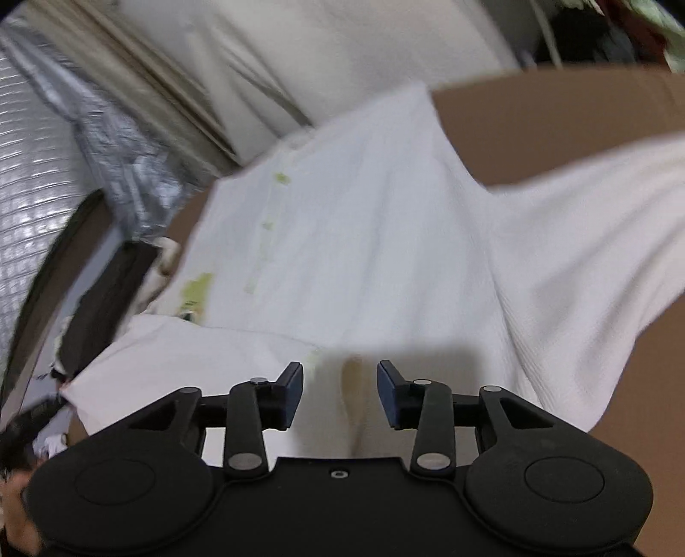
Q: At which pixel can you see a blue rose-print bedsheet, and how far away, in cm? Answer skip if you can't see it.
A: skip
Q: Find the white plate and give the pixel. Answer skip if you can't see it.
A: skip
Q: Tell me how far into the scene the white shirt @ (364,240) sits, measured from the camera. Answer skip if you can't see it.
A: approx. 29.4cm
